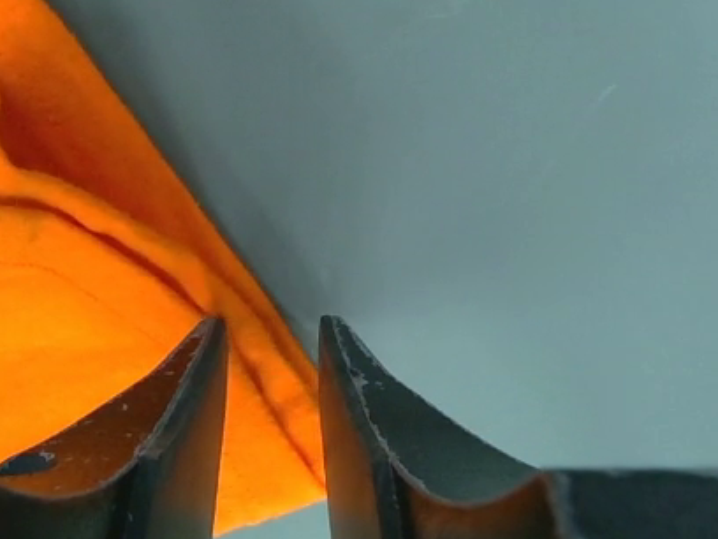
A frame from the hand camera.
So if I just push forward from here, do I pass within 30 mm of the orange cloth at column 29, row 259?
No
